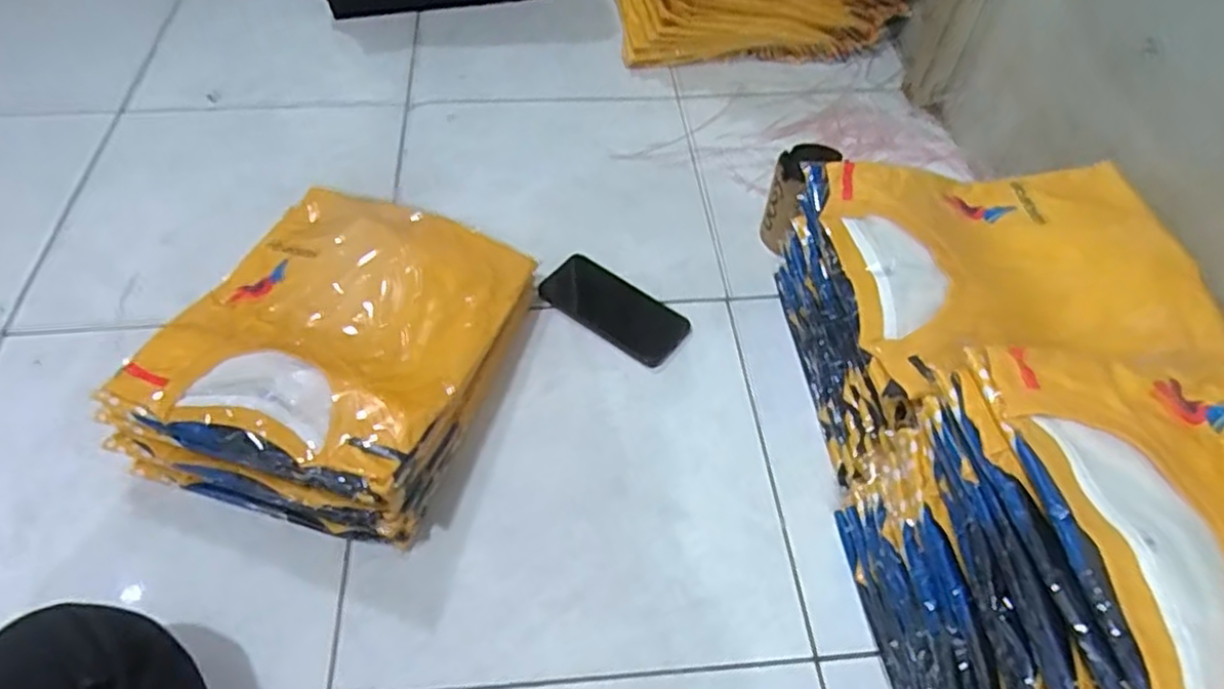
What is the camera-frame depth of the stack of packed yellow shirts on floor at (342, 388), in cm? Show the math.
Edge pixels: (389, 203), (237, 505)
True size across the view: about 33.6 cm
Size in pixels = sqrt((389 - 237)^2 + (505 - 203)^2) = 338 px
Focal length: about 720 px
Distance from the camera = focal length * true size / size in pixels = 720 * 33.6 / 338 = 71.6 cm
